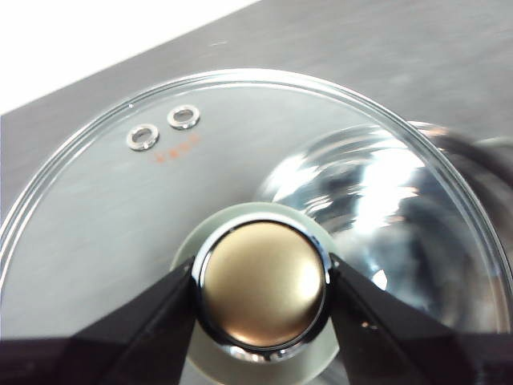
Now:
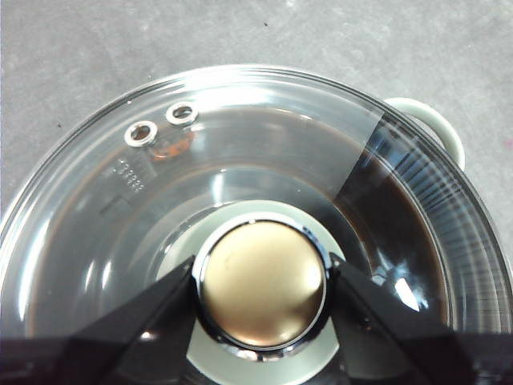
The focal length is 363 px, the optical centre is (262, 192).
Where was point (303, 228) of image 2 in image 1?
moved
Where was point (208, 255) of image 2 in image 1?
moved
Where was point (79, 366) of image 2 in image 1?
on the gripper
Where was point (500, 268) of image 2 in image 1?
out of view
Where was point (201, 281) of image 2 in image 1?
moved
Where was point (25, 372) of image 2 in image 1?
on the gripper
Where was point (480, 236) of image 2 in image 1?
out of view
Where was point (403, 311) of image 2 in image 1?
on the gripper
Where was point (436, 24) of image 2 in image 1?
out of view
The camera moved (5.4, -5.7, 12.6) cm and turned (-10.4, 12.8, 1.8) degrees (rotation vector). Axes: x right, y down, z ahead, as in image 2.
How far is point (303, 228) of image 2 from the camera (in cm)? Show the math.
In image 1: it moved, so can't triangulate
Estimated depth ≈ 11.3 cm
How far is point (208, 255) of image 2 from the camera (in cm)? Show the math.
In image 1: it moved, so can't triangulate
Estimated depth ≈ 11.2 cm
